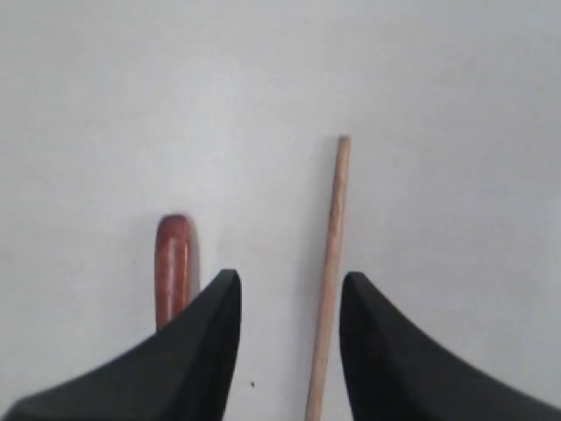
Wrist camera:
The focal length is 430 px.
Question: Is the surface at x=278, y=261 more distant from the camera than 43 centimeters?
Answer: no

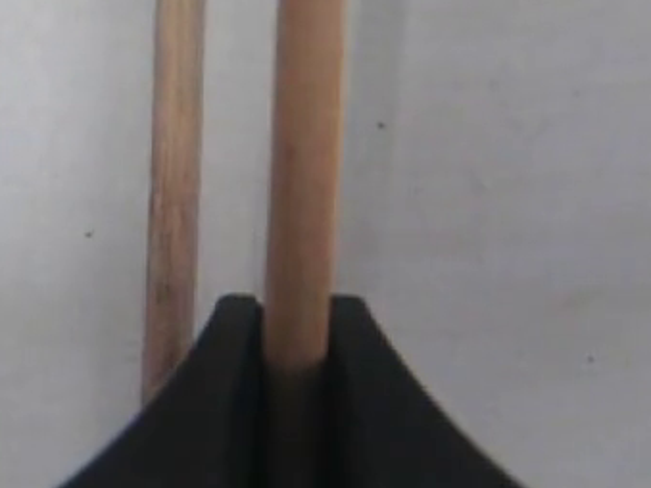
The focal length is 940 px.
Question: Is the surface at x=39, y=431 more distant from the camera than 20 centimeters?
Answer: no

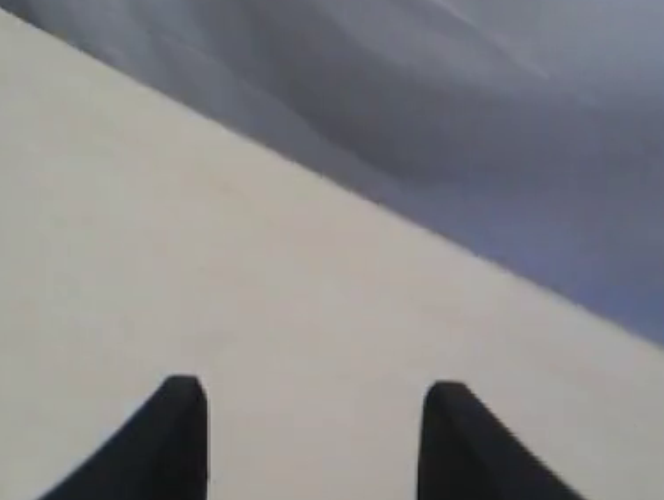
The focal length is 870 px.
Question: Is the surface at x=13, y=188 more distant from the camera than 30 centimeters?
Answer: yes

